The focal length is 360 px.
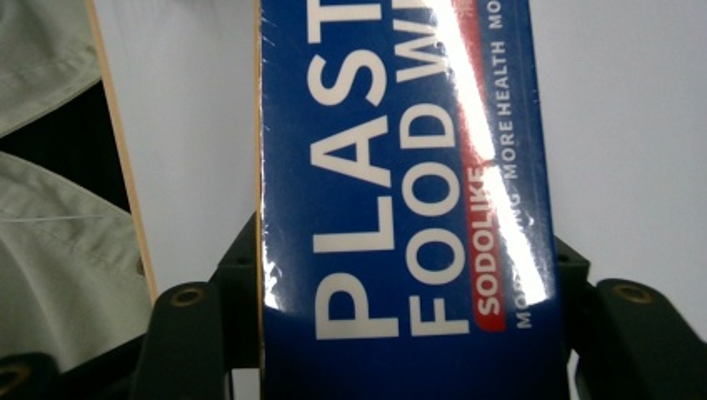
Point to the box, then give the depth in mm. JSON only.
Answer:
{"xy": [401, 207], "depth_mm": 70}

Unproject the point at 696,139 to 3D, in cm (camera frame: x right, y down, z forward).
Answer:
(23.7, -4.2, 24.9)

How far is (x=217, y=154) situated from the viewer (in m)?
0.247

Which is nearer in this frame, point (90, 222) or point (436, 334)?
point (436, 334)

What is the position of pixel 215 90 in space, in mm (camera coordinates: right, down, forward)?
(-96, -76, 252)

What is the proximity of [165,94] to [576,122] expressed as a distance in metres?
0.287

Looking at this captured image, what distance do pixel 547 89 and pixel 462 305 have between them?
0.240 meters

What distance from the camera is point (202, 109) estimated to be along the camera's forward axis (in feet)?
0.823

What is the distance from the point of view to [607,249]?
9.51 inches

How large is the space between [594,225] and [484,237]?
0.223m

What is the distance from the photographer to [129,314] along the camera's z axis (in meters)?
0.285

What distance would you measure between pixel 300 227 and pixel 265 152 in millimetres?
17

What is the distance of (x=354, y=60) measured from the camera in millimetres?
75

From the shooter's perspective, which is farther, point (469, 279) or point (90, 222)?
point (90, 222)

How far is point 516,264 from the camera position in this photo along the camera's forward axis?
6.8cm

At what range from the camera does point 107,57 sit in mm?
257

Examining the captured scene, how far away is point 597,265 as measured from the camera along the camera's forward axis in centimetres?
24.1

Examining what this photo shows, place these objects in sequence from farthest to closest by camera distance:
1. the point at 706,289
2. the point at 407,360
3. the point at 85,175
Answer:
1. the point at 85,175
2. the point at 706,289
3. the point at 407,360
